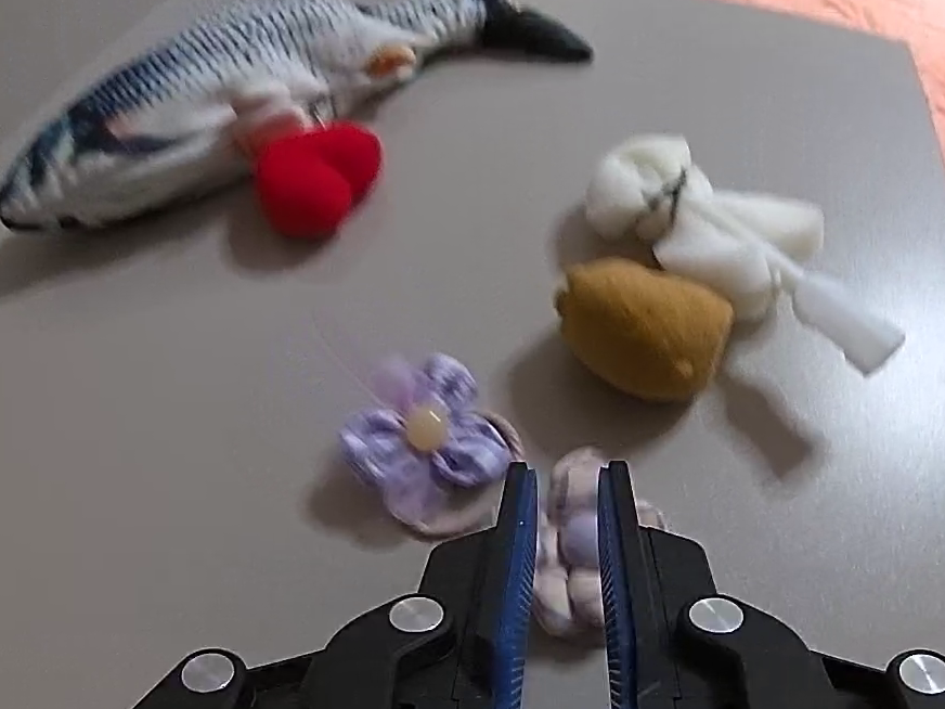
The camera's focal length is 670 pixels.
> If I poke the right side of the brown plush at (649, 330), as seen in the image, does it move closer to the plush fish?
yes
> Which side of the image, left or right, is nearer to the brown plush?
right
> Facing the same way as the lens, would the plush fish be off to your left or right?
left
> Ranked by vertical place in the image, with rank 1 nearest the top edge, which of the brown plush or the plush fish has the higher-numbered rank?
the brown plush
